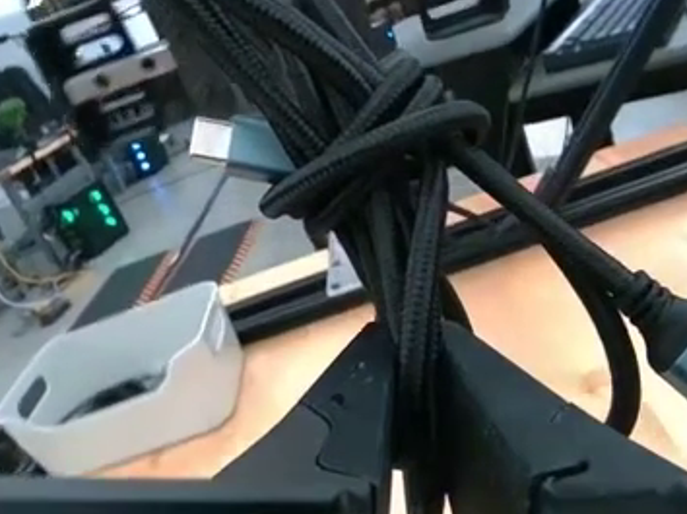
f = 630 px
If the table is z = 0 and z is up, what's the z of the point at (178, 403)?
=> Its height is 30 mm.
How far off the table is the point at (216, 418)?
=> It's 0 mm up.
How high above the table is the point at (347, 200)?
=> It's 259 mm up.
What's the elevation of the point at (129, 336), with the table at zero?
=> It's 52 mm up.
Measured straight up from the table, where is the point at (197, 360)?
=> Its height is 56 mm.
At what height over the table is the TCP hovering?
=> The drop is 228 mm.
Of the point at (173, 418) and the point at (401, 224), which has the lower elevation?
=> The point at (173, 418) is lower.
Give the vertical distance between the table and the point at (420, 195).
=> Its height is 256 mm.
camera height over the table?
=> It's 291 mm up.
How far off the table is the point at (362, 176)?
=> Its height is 261 mm.
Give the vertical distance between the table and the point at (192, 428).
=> Its height is 0 mm.
